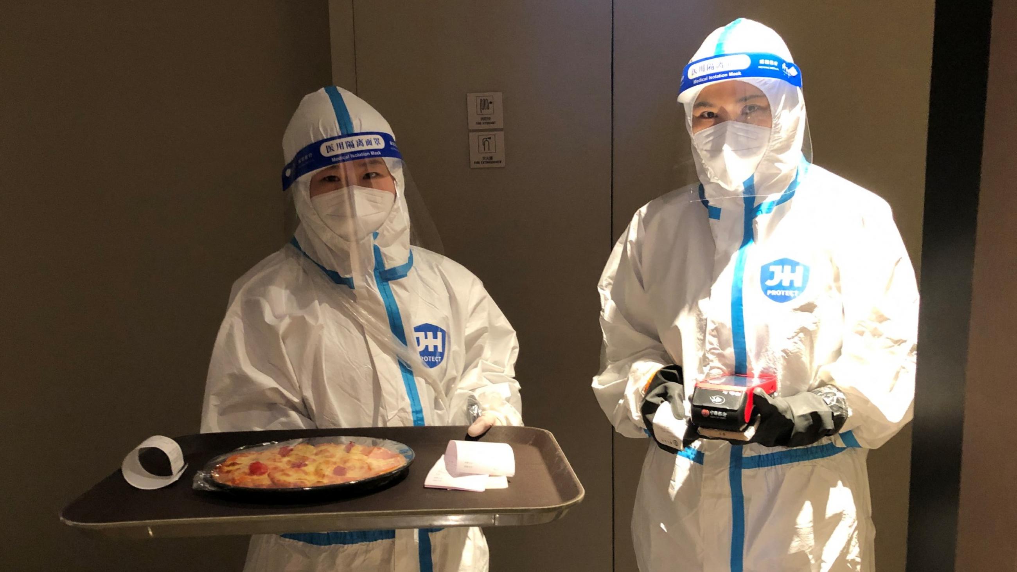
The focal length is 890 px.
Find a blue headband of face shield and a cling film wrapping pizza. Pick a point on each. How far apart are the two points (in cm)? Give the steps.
Blue headband of face shield: at (339, 153), depth ≈ 147.9 cm
Cling film wrapping pizza: at (305, 465), depth ≈ 120.6 cm
Gap across the image ≈ 46.2 cm
Depth gap = 147.9 - 120.6 = 27.3 cm
Total distance = sqrt(gap across the image^2 + depth gap^2) = sqrt(46.2^2 + 27.3^2) = 53.7 cm
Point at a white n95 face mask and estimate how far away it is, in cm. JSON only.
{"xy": [354, 210], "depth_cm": 147.5}
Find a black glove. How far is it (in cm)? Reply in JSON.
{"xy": [798, 416], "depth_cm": 130.6}
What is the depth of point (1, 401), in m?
1.425
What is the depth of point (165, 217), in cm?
182.3
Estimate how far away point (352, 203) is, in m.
1.476
